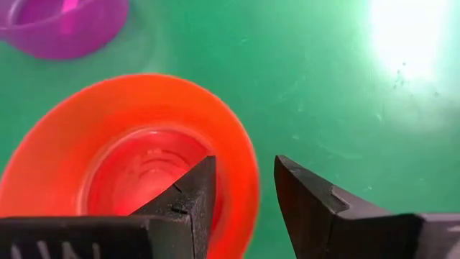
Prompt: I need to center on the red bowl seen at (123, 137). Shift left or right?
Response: Left

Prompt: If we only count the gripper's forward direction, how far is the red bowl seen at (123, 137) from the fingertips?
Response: 44 millimeters

